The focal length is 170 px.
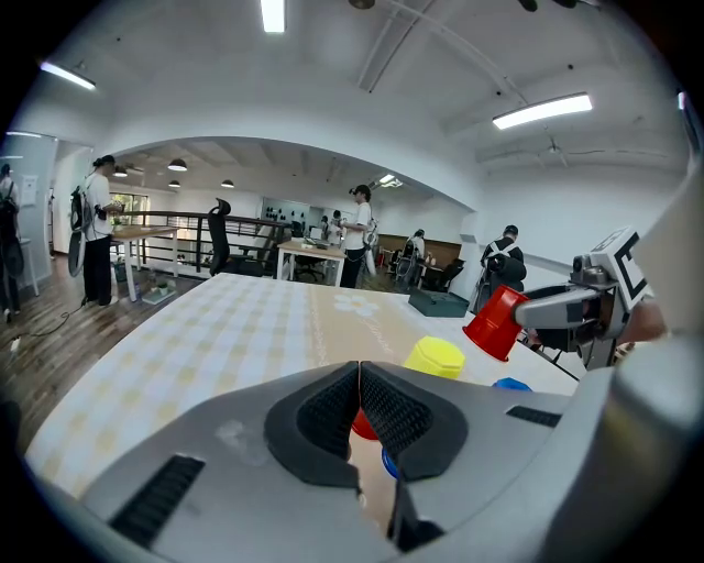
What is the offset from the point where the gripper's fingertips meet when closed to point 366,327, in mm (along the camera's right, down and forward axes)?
(22, 78, 342)

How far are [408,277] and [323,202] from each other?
3.311m

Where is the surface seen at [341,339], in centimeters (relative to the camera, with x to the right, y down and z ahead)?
(-3.4, 13.8, 37.3)

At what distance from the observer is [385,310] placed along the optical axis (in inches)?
23.24

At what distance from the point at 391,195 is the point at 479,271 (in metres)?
3.742

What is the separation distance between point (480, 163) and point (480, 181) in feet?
1.225

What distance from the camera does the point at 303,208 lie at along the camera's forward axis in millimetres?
4556

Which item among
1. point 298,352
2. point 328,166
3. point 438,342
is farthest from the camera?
point 328,166

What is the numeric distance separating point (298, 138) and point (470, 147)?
3.001 metres

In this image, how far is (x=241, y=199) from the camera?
400.1 cm

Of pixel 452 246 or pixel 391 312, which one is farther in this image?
pixel 452 246

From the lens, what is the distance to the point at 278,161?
3.909 m

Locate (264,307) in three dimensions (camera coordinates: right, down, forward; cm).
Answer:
(-25.6, 7.6, 42.3)

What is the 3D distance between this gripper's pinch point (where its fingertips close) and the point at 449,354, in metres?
0.076

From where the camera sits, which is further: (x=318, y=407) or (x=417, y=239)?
(x=417, y=239)

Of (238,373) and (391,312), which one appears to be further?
(391,312)

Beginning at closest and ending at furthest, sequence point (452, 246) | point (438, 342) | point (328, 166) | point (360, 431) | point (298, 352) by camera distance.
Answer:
point (438, 342), point (360, 431), point (298, 352), point (452, 246), point (328, 166)

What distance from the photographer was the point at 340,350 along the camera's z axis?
13.18 inches

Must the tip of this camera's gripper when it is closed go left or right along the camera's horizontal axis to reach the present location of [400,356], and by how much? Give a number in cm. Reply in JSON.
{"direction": "right", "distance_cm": 9.4}

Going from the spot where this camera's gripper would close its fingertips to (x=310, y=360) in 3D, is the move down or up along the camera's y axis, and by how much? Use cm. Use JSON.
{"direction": "down", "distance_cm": 9.7}

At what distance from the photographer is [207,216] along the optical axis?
120.0 centimetres

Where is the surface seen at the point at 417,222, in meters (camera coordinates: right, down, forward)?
(1.747, -1.653, 4.419)

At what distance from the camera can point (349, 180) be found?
4551 millimetres

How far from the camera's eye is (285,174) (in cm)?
410.4

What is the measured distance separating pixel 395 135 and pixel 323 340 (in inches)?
115.34

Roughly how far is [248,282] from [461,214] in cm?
398.5

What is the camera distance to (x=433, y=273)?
3357 mm
